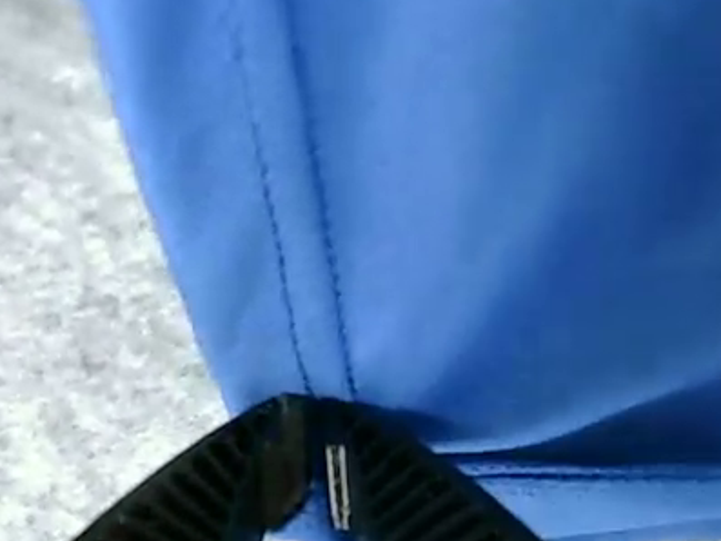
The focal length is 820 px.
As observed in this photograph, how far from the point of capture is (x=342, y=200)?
106 mm

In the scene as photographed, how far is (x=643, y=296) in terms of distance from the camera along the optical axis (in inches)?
4.65

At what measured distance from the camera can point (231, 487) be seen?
102 millimetres

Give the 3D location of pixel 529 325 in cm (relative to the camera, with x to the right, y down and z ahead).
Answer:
(2.4, 0.8, 11.8)

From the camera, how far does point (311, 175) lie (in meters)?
0.103

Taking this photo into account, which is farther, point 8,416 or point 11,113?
point 8,416

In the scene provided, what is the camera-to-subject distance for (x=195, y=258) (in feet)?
0.354

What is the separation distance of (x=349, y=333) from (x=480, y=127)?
0.034 m

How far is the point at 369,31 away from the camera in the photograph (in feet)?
0.316

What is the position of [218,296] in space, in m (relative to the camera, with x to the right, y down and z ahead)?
(-0.019, 0.004, 0.111)

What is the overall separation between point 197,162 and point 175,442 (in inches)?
1.98

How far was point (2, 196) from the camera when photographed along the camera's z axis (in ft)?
0.342

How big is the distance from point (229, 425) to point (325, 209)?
0.033 metres

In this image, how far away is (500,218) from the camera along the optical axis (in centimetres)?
11.0

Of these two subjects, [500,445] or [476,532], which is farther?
[500,445]

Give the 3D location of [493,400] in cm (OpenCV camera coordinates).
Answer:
(2.0, 1.9, 12.3)

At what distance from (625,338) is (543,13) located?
0.049 metres

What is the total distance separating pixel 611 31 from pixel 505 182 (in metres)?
0.022

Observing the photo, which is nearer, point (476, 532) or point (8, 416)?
point (476, 532)

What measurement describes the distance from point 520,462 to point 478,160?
0.170ft

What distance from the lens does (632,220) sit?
0.112 m
